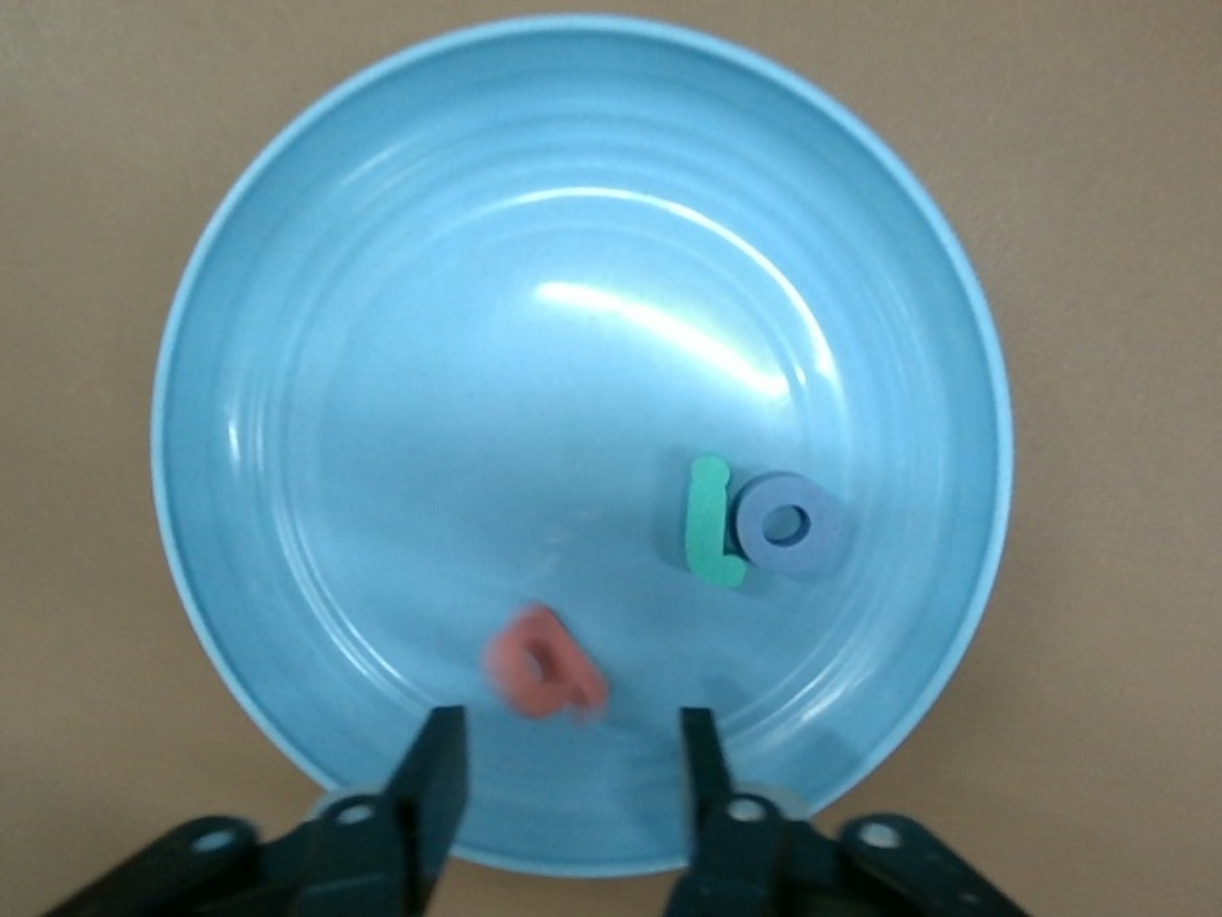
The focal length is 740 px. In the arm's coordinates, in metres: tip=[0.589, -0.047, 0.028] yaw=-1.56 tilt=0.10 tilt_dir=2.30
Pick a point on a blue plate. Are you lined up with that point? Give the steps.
Blue plate: pixel (478, 365)
Spot straight below the gripper: (584, 694)
Offset right in the picture ≈ -0.026 m
Offset up in the picture ≈ 0.084 m
Picture right, in the arm's axes = (cos(yaw), sin(yaw)) = (cos(-1.56), sin(-1.56)) = (0.011, -1.000)
Picture up, in the arm's axes = (-sin(yaw), cos(yaw)) = (1.000, 0.011)
Move = offset right × picture right + offset up × picture up = -0.026 × (0.011, -1.000) + 0.084 × (1.000, 0.011) = (0.084, 0.027) m
New position = tip + move = (0.589, -0.047) + (0.084, 0.027) = (0.673, -0.020) m
Distance to move = √(0.084² + 0.027²) = 0.088 m
Lined up (within 0.02 m)? 0.088 ≥ 0.02, so no
